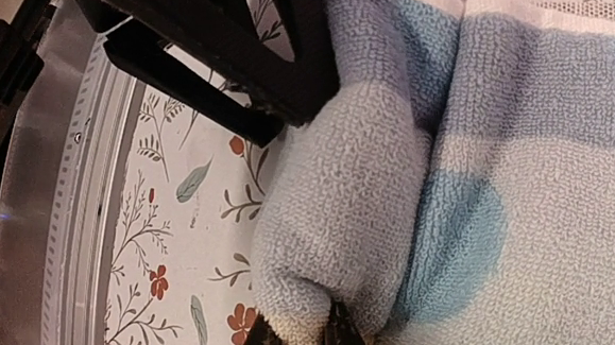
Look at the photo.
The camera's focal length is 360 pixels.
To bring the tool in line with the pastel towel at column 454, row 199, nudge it right.
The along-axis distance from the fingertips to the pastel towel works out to 1.2 cm.
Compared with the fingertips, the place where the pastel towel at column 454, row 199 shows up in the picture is higher.
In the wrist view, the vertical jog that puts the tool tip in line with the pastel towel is 3.3 cm up.
